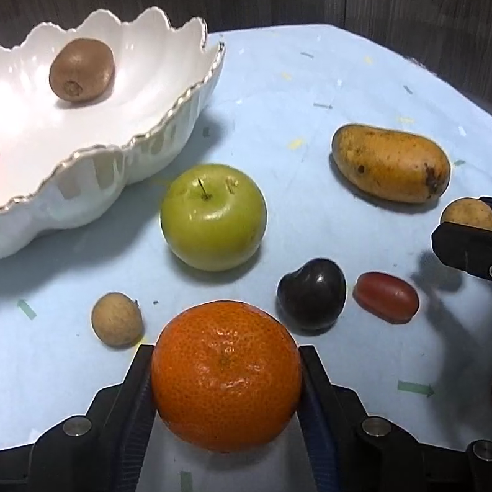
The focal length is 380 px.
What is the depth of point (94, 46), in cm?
26.9
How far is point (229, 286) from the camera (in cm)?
17.6
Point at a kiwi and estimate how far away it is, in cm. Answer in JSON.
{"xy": [81, 70], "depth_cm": 26.3}
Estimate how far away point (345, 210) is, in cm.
20.3
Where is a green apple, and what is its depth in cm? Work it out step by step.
Pixel: (214, 217)
Edges: (213, 163), (213, 272)
Apparent size = 272 − 163 = 109 px
True size ≈ 4.8 cm
Distance from the camera = focal length × true size / apparent size = 380 × 4.8 / 109 = 16.7 cm
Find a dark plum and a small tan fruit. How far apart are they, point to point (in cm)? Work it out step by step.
Dark plum: pixel (312, 295), depth ≈ 14.7 cm
Small tan fruit: pixel (116, 319), depth ≈ 15.0 cm
Difference in the image plane ≈ 7.9 cm
Depth difference = 15.0 − 14.7 = 0.3 cm
Distance = √(difference in the image plane² + depth difference²) = √(7.9² + 0.3²) = 7.9 cm
